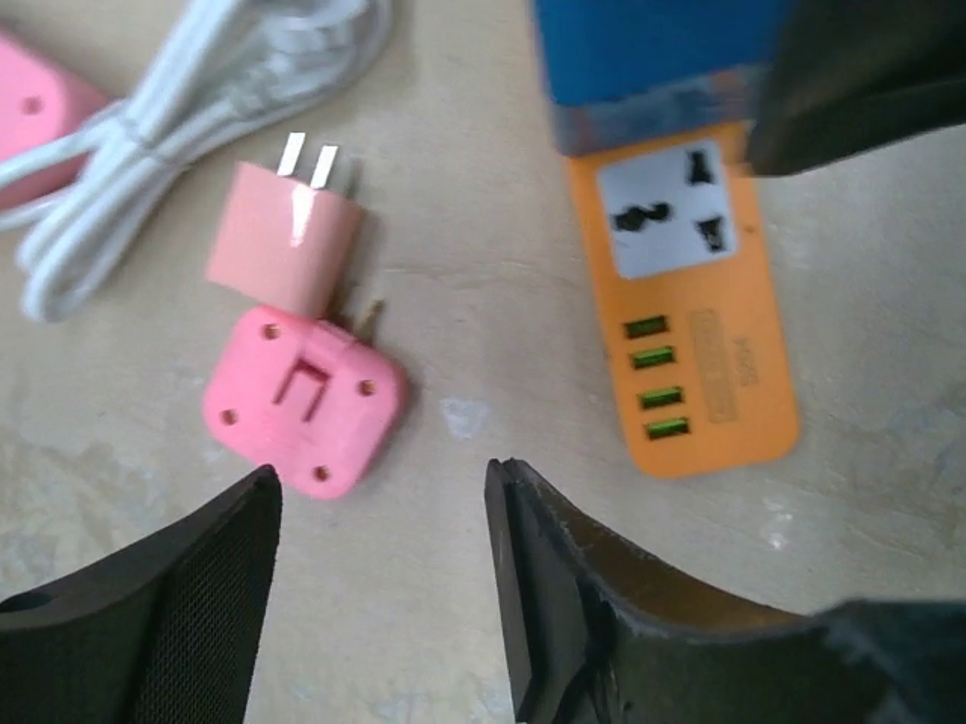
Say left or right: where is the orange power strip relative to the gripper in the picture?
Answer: Right
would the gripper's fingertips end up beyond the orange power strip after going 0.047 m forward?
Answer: No
